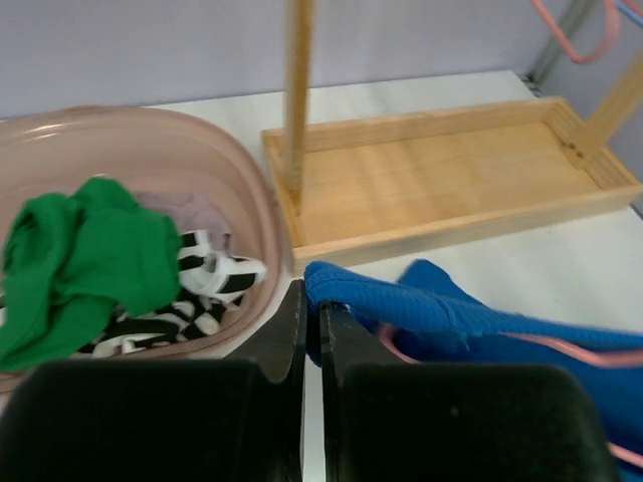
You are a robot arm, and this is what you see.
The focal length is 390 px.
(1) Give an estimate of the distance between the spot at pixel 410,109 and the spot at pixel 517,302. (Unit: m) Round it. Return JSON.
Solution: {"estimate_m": 0.42}
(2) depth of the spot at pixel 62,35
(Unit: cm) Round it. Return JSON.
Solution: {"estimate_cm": 56}
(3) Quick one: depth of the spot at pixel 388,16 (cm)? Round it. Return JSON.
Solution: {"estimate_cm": 67}
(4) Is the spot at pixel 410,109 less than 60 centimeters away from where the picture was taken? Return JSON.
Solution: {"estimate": false}
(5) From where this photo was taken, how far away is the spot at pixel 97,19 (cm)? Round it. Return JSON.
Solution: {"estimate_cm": 56}
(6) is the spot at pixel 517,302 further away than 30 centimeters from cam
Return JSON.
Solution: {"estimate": true}
